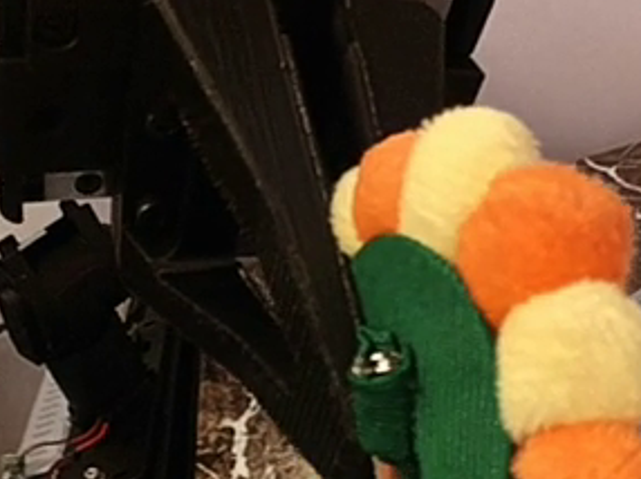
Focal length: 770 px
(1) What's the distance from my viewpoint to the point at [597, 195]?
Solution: 6.9 cm
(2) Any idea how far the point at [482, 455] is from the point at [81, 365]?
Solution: 45.1 cm
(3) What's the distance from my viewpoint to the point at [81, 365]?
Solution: 48.6 cm
